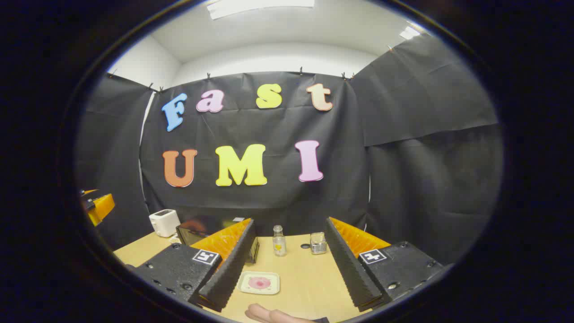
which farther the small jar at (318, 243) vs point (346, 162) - point (346, 162)
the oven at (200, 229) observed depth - 49.4 cm
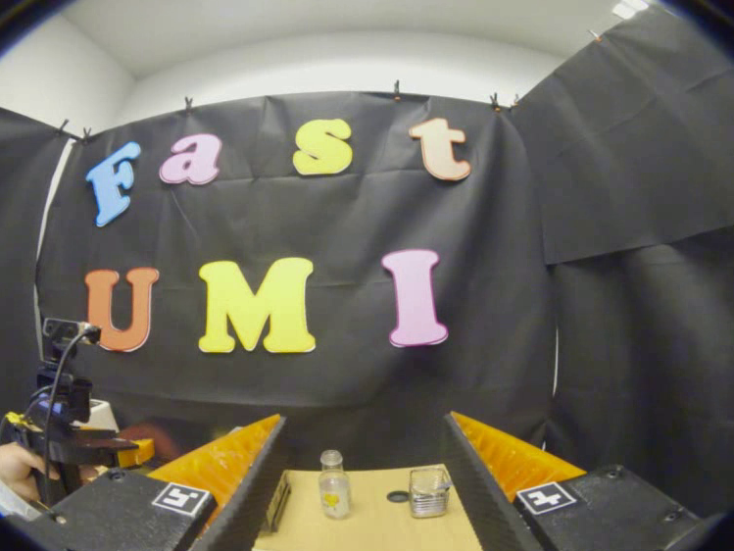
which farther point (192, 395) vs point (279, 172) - point (279, 172)
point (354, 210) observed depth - 96.7 cm
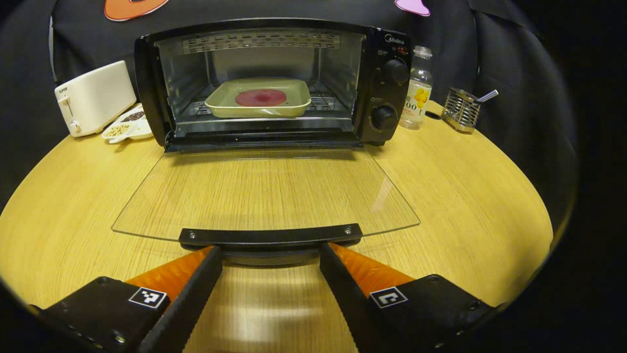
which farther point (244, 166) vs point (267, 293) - point (244, 166)
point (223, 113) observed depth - 22.5 cm
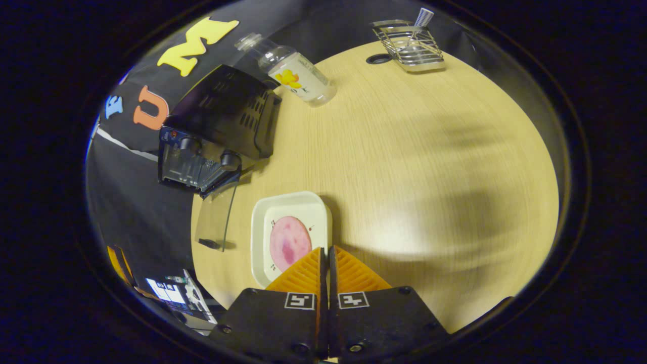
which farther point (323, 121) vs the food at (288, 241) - point (323, 121)
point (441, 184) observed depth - 11.9 cm
